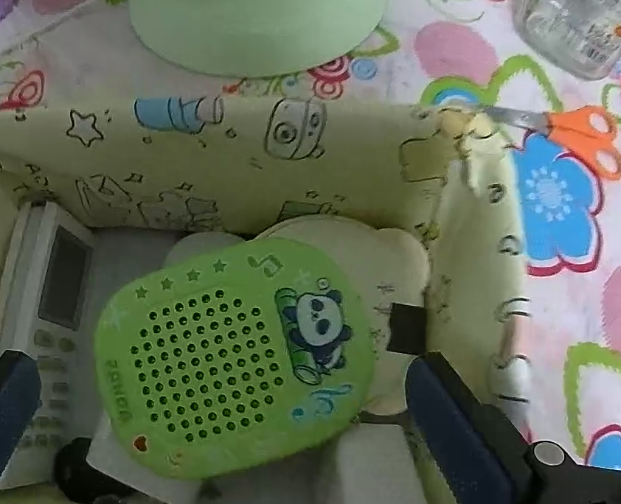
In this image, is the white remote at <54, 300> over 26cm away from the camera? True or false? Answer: False
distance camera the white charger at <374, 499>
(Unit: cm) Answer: Depth: 11.8cm.
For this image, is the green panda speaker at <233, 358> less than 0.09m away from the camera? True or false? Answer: False
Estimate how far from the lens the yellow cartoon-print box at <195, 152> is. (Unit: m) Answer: Somewhere near 0.137m.
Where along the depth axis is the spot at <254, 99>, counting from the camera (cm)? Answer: About 12.5cm from the camera.
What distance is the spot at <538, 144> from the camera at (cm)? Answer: Depth: 24.3cm.
